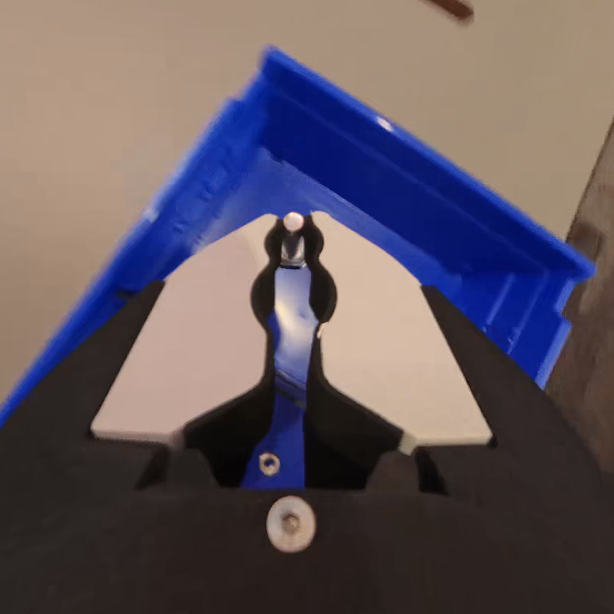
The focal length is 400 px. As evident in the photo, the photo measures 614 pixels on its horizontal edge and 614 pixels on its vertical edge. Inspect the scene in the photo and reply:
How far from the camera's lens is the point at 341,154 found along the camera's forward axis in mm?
240

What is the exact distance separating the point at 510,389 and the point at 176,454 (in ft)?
0.188

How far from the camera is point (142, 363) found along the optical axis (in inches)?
2.98

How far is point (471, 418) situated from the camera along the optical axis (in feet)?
0.231

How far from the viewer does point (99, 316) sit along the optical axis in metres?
0.193

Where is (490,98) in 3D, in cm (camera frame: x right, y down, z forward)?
(15.3, -17.6, 31.5)

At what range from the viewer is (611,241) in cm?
119.2

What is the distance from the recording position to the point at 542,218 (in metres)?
0.328

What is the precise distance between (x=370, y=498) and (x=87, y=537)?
0.035 metres

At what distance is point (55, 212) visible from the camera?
10.25 inches

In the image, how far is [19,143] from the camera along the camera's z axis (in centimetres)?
25.3

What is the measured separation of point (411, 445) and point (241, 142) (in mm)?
213

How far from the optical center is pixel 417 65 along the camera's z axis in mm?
303

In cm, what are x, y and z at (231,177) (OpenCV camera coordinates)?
(-5.1, -8.9, 25.8)

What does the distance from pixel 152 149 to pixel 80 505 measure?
26.7 cm

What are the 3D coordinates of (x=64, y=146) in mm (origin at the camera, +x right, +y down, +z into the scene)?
(-169, -113, 259)

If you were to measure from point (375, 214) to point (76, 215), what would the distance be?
0.212 meters
